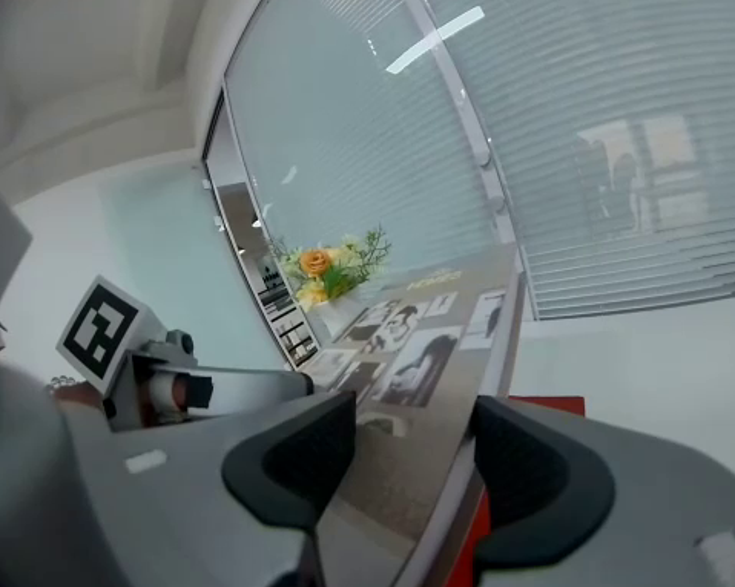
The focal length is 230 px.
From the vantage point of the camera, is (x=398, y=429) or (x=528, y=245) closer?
(x=398, y=429)

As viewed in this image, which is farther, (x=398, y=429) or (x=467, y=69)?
(x=467, y=69)

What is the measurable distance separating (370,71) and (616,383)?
0.833 metres

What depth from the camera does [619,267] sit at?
0.944 ft

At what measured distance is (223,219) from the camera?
1.868m

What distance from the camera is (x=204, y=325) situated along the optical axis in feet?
5.749

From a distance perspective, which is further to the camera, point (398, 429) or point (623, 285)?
point (623, 285)

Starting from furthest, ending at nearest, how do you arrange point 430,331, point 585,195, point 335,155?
point 335,155 > point 585,195 > point 430,331

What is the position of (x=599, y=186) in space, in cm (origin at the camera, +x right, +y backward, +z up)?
(41.0, -26.4, 19.5)

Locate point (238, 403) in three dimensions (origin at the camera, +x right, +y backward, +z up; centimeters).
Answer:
(-8.1, -13.3, -6.8)

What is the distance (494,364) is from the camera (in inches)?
3.81

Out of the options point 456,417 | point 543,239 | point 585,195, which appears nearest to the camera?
point 456,417

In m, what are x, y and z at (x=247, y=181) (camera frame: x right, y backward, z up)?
(-0.638, -1.101, 0.565)

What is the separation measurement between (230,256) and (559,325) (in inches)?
87.84

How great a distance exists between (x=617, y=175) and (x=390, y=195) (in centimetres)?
52.0

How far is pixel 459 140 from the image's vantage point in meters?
0.407

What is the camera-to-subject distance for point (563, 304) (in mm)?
396

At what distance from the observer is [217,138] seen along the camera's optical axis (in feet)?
4.706

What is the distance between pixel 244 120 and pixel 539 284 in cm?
137.1

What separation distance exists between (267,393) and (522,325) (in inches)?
19.98

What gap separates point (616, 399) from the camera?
18.7cm

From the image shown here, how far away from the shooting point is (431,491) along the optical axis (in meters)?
0.064

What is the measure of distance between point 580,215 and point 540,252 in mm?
111
